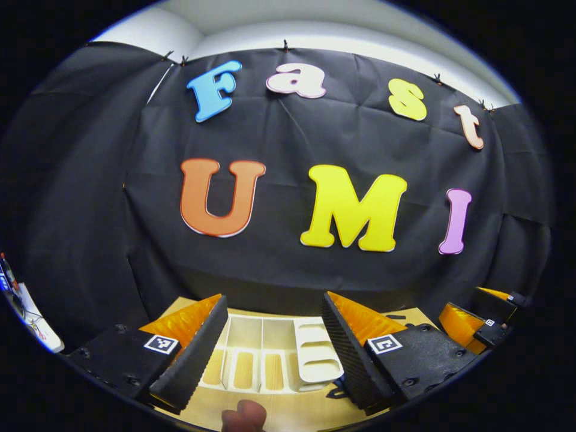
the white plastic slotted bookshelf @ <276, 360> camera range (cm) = 37.5
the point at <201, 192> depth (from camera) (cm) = 55.4
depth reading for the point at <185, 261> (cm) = 59.2
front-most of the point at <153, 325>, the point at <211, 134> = point at <153, 325>
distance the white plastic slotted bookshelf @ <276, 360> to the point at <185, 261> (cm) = 48.1
